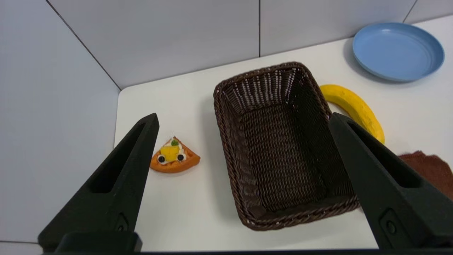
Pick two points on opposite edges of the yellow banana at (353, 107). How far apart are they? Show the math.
Real size ≈ 15.2 cm
Edges: (324, 84), (382, 129)
Apparent size = √((382 - 324)² + (129 - 84)²) = 73 px
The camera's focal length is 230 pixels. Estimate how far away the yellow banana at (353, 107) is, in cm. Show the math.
Distance from the camera = focal length × real size / apparent size = 230 × 15.2 / 73 = 47.9 cm
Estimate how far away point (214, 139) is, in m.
0.532
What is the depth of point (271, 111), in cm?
53.4
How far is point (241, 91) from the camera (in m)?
0.502
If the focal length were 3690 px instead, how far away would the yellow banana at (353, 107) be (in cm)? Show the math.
Distance from the camera = focal length × real size / apparent size = 3690 × 15.2 / 73 = 768.3 cm
